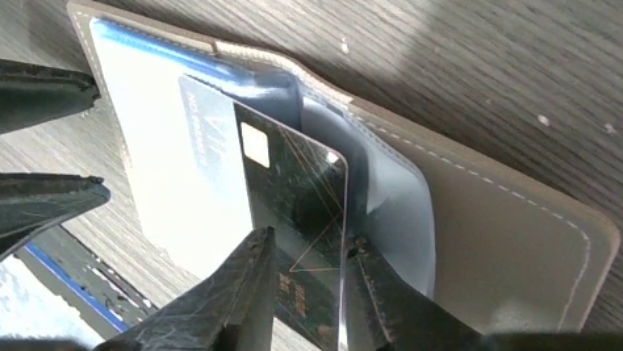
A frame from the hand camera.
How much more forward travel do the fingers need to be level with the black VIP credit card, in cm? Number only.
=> 1.0
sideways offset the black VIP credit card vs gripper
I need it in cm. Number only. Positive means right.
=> -0.4
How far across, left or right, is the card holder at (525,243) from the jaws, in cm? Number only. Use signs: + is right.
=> +4.8
